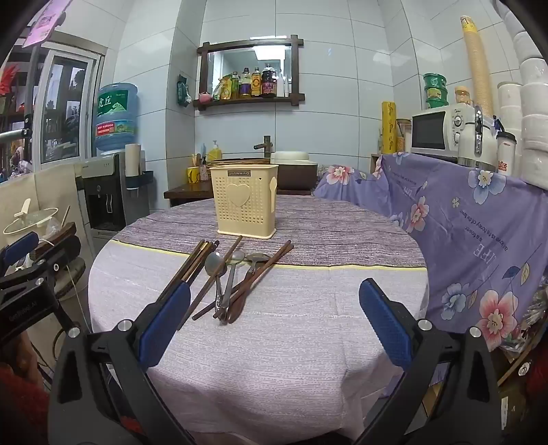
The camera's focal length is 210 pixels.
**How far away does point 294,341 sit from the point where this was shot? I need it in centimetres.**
19.6 cm

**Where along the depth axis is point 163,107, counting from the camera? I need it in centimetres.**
95.0 cm

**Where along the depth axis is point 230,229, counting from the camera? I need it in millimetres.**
479 mm

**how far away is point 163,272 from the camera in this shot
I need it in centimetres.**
31.9 cm

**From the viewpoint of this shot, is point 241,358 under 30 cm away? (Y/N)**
Y

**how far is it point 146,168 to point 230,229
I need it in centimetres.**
95.1 cm

